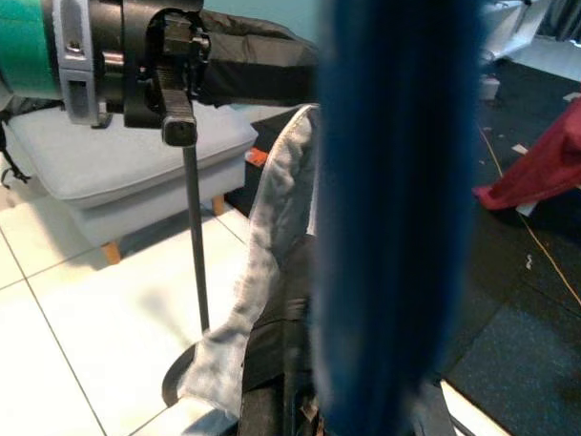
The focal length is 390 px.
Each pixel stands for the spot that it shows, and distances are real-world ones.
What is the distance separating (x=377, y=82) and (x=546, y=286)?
1.29 m

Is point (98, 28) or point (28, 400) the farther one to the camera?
point (28, 400)

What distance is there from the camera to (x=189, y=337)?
94.0 cm

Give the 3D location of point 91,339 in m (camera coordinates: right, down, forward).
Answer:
(-0.477, 0.290, 0.922)

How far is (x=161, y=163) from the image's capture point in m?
0.92

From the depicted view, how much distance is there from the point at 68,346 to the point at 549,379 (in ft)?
3.74

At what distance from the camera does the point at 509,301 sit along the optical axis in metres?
1.08

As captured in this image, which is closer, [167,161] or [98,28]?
[98,28]

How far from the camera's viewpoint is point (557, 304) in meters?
1.09

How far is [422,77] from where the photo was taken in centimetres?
9.1

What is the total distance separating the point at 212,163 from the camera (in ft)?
3.35

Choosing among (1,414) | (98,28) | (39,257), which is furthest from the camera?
(39,257)

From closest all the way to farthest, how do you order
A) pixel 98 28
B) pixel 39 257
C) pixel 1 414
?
1. pixel 98 28
2. pixel 1 414
3. pixel 39 257

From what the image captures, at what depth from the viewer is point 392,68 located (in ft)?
0.30

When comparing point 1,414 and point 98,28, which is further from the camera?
point 1,414

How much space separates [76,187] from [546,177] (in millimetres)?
1257

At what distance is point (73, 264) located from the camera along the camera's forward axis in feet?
3.55

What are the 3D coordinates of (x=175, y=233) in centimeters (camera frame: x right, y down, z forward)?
(-35.9, 4.8, 120.1)

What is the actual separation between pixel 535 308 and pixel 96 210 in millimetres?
1172

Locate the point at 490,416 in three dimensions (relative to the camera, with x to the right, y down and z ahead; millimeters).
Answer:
(441, 437, 856)

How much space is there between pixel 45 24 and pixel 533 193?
1349 millimetres

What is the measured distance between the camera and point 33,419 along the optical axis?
31.18 inches

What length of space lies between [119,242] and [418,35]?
47.31 inches
